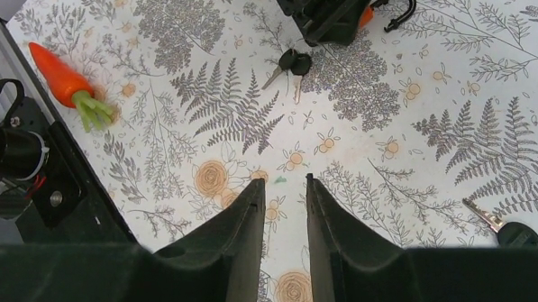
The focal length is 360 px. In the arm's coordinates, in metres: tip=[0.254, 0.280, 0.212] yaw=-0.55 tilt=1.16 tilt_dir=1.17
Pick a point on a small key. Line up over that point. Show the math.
Small key: at (289, 58)
Spot straight below the gripper: (356, 214)
Offset right in the image ≈ -0.060 m
Offset up in the image ≈ 0.163 m
Image right, in the arm's axes = (cos(yaw), sin(yaw)) = (cos(-0.55), sin(-0.55)) = (0.853, -0.523)
Image up, in the arm's axes = (-sin(yaw), cos(yaw)) = (0.523, 0.853)
Move = offset right · image right + offset up · image up = -0.060 · (0.853, -0.523) + 0.163 · (0.523, 0.853) = (0.034, 0.170) m
Target = tip + move = (0.254, 0.280) + (0.034, 0.170) = (0.288, 0.450) m
Length of the move = √(0.034² + 0.170²) = 0.173 m
Lined up before moving (within 0.02 m)? 0.173 ≥ 0.02, so no
